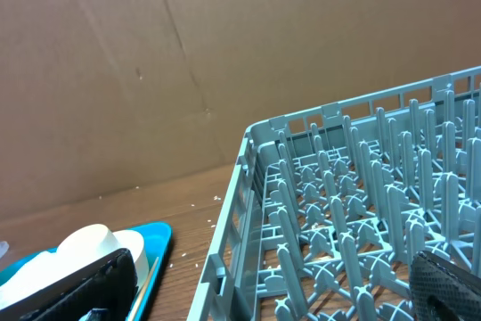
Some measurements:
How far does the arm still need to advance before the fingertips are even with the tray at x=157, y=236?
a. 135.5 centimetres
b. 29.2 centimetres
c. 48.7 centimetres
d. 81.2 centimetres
b
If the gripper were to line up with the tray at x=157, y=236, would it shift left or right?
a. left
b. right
a
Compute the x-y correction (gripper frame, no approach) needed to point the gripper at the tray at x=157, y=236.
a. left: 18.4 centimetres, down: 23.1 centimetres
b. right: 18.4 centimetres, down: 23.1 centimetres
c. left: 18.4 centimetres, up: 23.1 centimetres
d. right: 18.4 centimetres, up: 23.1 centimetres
a
